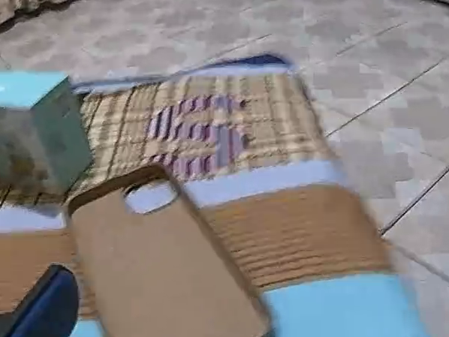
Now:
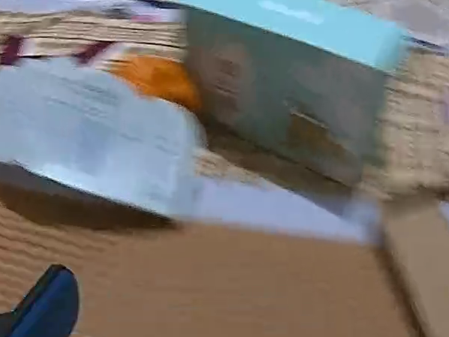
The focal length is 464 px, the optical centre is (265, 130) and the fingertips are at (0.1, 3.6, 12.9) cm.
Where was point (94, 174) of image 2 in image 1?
out of view
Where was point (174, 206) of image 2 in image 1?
out of view
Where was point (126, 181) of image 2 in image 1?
out of view
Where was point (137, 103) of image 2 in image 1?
out of view
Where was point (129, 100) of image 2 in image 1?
out of view
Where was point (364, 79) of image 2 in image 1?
[26, 118]
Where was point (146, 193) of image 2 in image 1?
out of view
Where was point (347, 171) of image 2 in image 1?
[54, 185]
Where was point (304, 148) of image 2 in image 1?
[27, 177]
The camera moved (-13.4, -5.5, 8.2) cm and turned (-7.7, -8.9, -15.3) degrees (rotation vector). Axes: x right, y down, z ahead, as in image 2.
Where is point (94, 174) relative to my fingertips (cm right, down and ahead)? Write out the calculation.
In image 1: out of view, so can't triangulate
Estimated depth ≈ 18.7 cm
Right of the camera ≈ -7.3 cm
Down from the camera ≈ 1.9 cm
Offset = (right, down, depth) - fingertips = (-7.3, 1.9, 18.7) - (0.1, 3.6, 12.9) = (-7.4, -1.7, 5.8) cm
Between the fingers? no
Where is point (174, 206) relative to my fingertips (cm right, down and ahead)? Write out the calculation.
In image 1: out of view, so can't triangulate
Estimated depth ≈ 19.8 cm
Right of the camera = (x - centre x) · depth / focal length = (174 - 265) · 19.8 / 464 = -3.9 cm
Down from the camera = (y - centre y) · depth / focal length = (206 - 130) · 19.8 / 464 = 3.2 cm
Offset = (right, down, depth) - fingertips = (-3.9, 3.2, 19.8) - (0.1, 3.6, 12.9) = (-4.0, -0.4, 6.9) cm
Between the fingers? no
